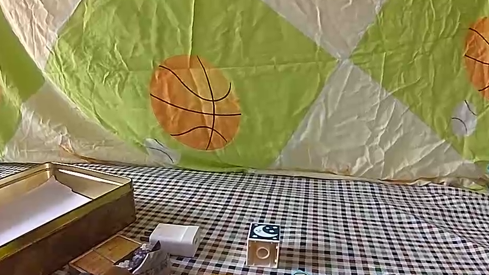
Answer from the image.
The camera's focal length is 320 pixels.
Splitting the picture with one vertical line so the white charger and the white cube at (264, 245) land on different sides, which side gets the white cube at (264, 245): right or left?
right
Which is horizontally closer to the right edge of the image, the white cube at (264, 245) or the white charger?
the white cube
